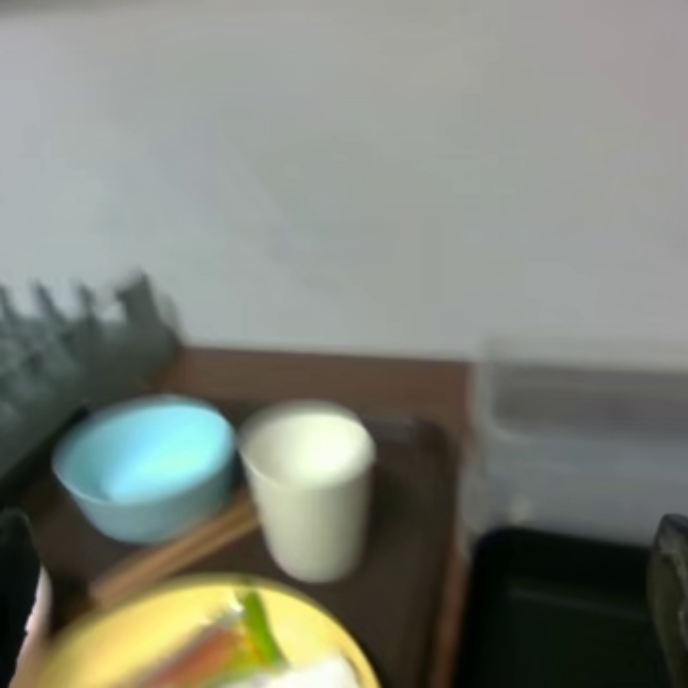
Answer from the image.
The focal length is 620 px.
Swinging the camera to the left, is the plate at (x=121, y=641) lost from view earlier or later than the middle of the current shot?
Later
Hit the plate at (x=121, y=641) sideways toward the farthest side edge of the frame. Which way is that, left or right?
Right
